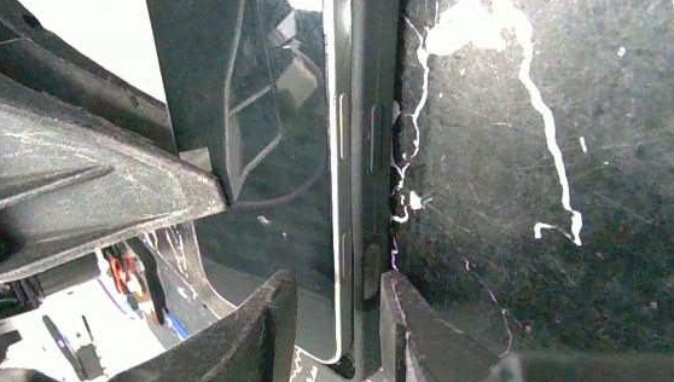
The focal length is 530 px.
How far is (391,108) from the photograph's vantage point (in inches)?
5.00

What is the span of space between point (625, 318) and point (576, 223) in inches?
0.81

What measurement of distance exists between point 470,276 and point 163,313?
331 mm

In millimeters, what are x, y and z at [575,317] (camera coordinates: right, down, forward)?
(50, 26, 105)

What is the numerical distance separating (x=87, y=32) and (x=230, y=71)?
17.7cm

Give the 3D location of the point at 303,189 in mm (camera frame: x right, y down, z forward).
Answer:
(-9, 0, 151)

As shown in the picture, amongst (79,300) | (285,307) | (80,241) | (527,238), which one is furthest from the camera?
(79,300)

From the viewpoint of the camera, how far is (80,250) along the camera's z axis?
0.169 meters

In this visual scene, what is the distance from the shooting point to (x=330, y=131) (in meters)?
0.133

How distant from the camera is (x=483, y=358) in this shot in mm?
80

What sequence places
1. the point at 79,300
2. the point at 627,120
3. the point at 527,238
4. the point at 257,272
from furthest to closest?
the point at 79,300
the point at 257,272
the point at 527,238
the point at 627,120

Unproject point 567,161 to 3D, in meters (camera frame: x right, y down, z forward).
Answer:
(0.043, -0.005, 0.095)

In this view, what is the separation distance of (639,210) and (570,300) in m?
0.026

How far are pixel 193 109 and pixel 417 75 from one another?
92mm

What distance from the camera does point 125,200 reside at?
17.0cm

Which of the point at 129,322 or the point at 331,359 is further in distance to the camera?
the point at 129,322

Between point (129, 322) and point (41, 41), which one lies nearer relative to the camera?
point (41, 41)

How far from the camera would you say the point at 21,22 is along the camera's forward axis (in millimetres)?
177

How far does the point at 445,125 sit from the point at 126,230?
11.0cm

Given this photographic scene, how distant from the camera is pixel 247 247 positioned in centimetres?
19.1

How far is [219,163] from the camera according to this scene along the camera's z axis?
0.183 metres

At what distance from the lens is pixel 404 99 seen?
0.403 ft

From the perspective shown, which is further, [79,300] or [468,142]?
[79,300]
